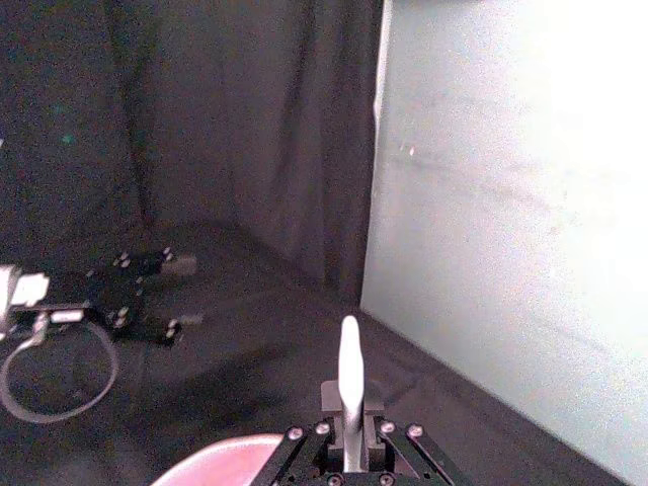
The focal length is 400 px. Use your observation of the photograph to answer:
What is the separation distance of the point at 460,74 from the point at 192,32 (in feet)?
1.598

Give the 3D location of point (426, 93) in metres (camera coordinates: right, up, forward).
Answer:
(0.200, 0.291, 0.769)

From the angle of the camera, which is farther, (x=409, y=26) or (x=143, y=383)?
(x=409, y=26)

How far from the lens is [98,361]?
449mm

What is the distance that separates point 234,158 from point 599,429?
2.717 ft

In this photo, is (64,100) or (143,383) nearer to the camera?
(143,383)

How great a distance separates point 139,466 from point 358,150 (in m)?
0.700

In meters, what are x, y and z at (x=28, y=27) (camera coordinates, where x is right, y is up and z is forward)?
(-0.453, 0.332, 0.609)

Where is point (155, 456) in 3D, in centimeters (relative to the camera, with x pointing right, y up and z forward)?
(-14.6, -18.6, 34.5)

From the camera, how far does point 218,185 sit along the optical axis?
85.9 centimetres

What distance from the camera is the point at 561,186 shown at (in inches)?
24.30

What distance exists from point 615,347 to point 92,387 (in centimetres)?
71.2

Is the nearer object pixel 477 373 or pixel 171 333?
pixel 171 333

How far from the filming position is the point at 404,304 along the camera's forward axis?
923mm

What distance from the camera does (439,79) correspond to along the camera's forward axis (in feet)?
2.434

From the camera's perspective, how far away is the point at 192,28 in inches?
28.12

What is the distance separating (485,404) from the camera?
0.418m

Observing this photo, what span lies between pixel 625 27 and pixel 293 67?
21.30 inches

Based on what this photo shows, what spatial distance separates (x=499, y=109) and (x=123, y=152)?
2.233 feet

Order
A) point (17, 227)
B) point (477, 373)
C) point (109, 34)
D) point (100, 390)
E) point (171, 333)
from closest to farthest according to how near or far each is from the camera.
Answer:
point (171, 333) → point (100, 390) → point (109, 34) → point (17, 227) → point (477, 373)

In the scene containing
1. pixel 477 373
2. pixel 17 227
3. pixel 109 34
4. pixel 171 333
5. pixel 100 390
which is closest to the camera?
pixel 171 333

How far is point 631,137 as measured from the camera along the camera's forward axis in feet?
1.765

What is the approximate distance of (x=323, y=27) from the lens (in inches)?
30.88
